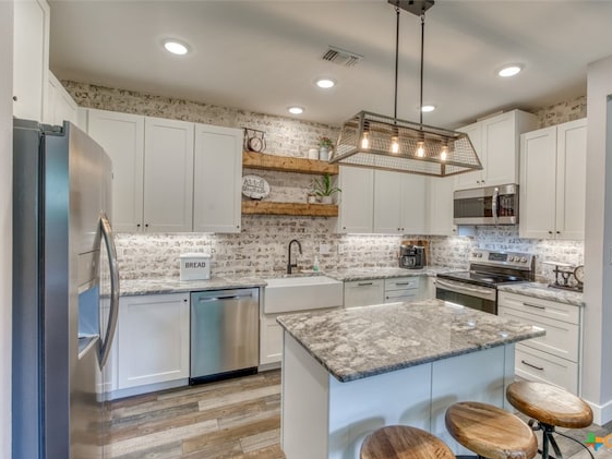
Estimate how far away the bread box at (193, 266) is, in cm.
321.5
